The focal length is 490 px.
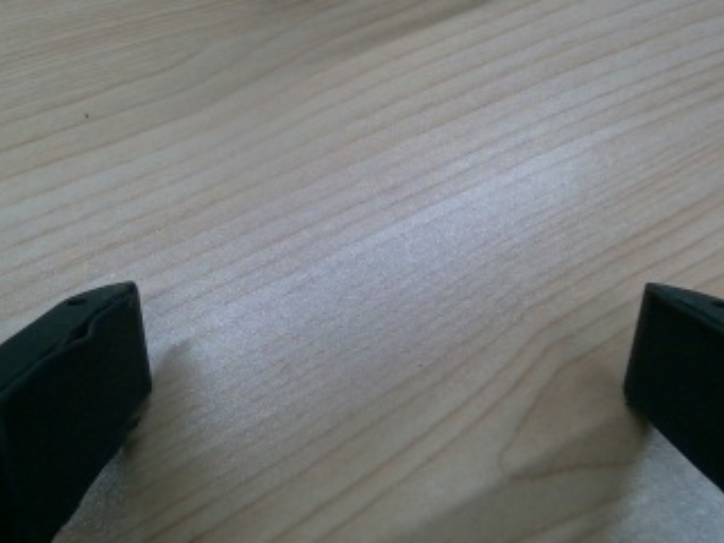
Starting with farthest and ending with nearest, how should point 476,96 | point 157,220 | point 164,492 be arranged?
1. point 476,96
2. point 157,220
3. point 164,492

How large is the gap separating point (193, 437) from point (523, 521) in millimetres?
62

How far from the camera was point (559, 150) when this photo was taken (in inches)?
4.94

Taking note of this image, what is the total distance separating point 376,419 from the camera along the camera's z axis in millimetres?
94

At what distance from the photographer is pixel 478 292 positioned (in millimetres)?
107

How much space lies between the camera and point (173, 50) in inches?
5.36

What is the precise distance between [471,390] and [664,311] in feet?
0.118

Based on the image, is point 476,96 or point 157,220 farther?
point 476,96

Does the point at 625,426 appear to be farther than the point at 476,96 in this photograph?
No

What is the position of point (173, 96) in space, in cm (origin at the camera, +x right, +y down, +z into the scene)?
(-5.1, -4.7, 12.8)

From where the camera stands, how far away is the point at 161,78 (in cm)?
13.1

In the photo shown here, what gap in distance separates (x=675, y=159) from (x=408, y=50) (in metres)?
0.075

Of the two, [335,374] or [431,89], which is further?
[431,89]

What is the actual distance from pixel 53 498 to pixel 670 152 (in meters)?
0.147

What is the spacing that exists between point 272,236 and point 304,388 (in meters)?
0.035

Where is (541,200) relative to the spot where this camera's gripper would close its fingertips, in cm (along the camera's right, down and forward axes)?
(3.9, -2.4, 0.5)

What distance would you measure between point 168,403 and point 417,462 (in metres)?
0.049

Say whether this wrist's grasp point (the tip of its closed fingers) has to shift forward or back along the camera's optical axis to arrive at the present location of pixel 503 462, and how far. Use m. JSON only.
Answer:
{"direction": "back", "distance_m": 0.022}

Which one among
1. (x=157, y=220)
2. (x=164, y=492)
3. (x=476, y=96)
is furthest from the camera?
(x=476, y=96)

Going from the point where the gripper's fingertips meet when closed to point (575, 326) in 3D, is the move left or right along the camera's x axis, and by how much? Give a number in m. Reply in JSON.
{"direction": "right", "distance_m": 0.041}

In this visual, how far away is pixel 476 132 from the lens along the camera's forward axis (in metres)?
0.127

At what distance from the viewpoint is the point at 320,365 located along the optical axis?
9.8 centimetres

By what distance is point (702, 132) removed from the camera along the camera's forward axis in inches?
5.12

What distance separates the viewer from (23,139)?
0.120 m

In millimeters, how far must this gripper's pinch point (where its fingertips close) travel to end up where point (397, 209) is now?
23

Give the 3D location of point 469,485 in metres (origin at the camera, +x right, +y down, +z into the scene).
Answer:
(0.019, 0.039, 0.090)

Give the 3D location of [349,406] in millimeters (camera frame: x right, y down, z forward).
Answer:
(-3, 26, 95)
